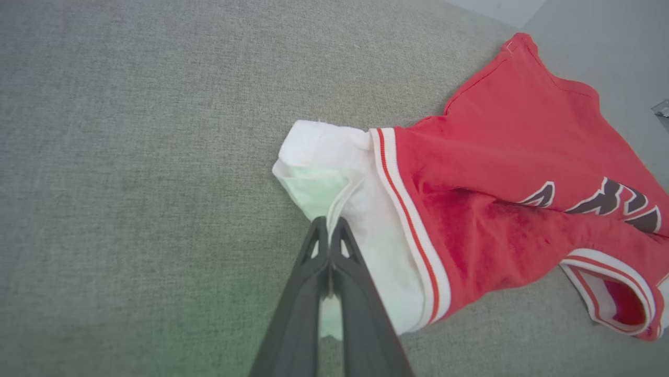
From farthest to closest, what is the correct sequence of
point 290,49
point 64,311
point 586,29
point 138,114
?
point 586,29 → point 290,49 → point 138,114 → point 64,311

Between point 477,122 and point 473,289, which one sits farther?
point 477,122

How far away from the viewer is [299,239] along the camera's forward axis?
143 millimetres

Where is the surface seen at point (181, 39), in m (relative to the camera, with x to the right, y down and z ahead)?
(-0.105, -0.110, 0.170)

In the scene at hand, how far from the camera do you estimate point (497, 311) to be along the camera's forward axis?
0.539 feet

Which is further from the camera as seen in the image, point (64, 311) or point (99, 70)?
point (99, 70)

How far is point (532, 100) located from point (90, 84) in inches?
14.18

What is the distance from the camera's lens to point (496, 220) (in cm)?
16.3

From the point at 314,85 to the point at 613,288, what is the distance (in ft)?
0.904

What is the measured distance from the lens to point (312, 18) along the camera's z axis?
215mm

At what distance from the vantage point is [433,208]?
0.156 metres

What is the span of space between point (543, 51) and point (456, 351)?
419 millimetres

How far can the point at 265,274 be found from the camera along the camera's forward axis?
0.133 m

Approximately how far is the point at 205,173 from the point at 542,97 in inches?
12.77

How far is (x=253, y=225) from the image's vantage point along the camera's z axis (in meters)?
0.138

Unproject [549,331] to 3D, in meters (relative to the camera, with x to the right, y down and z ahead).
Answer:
(0.150, 0.092, 0.172)

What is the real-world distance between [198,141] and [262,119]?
0.132 ft

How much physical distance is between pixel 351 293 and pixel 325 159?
8.8 cm

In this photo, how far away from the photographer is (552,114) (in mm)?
254

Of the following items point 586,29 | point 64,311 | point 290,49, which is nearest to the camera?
point 64,311

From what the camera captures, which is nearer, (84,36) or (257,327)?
(257,327)

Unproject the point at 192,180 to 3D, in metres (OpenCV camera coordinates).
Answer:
(-0.077, -0.011, 0.138)

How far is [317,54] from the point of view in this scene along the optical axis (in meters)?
0.196
